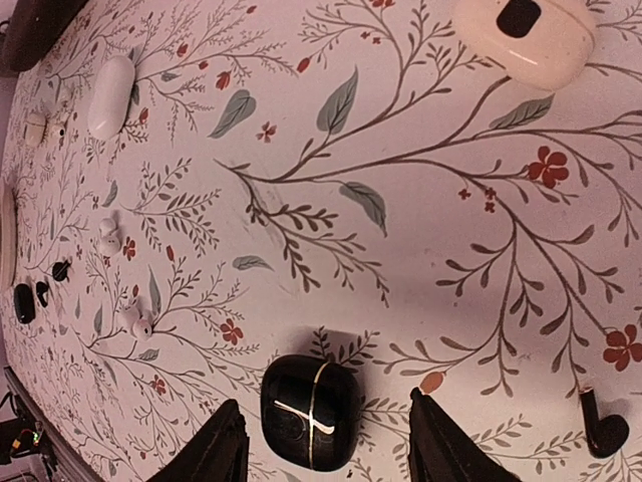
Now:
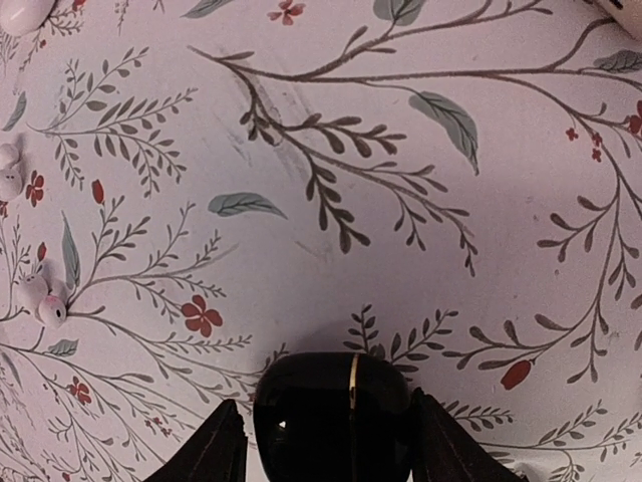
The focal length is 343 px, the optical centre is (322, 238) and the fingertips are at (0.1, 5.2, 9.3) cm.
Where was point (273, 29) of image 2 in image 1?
[259, 146]
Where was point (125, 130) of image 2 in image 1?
[183, 214]
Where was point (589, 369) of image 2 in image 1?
[501, 384]
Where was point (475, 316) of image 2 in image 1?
[393, 336]
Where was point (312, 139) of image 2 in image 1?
[284, 221]
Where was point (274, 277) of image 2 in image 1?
[269, 307]
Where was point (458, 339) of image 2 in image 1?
[382, 352]
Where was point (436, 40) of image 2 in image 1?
[358, 140]
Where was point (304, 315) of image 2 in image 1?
[287, 331]
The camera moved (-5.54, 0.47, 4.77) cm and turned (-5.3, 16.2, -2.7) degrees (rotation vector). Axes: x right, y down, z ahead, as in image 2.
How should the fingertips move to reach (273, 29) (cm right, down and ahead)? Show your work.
In image 1: (259, 146)
Lens distortion: significant, but it mostly cancels in the depth
Corrected for the turn = (259, 146) rotated by (5.3, -16.2, 2.7) degrees = (152, 94)
Disparity in x = 152 - 273 = -121 px
Pixels from centre = 152 - 322 = -170 px
Depth = (focal length * move right - pixels from centre * move ahead) / disparity = (343 * (-5.54) - (-170) * 4.77) / (-121) = (-1900.22 - (-810.9)) / (-121) = -1089.32 / (-121) = 9.0 cm
Right of the camera ~ -1.5 cm
Down from the camera ~ -6.4 cm
Offset = (right, down, depth) - fingertips = (-1.5, -6.4, 9.0) - (0.1, 5.2, 9.3) = (-1.6, -11.6, -0.3) cm
Between the fingers? no
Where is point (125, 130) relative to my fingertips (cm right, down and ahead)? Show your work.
In image 1: (183, 214)
Lens distortion: too large to triangulate
Estimated depth ~ 10.5 cm
Right of the camera ~ -7.1 cm
Down from the camera ~ -3.9 cm
Offset = (right, down, depth) - fingertips = (-7.1, -3.9, 10.5) - (0.1, 5.2, 9.3) = (-7.2, -9.1, 1.2) cm
Between the fingers? no
